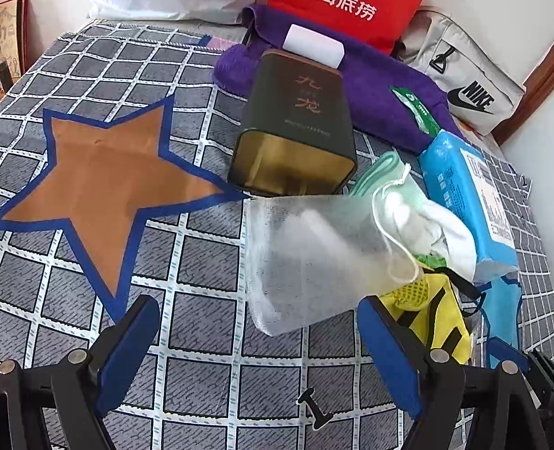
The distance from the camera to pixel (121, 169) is 18.0 cm.
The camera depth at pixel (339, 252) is 18.9 cm.
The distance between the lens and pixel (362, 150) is 27.8 cm.
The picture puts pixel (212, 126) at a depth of 22.3 cm.
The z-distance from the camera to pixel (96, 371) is 5.8 cm.
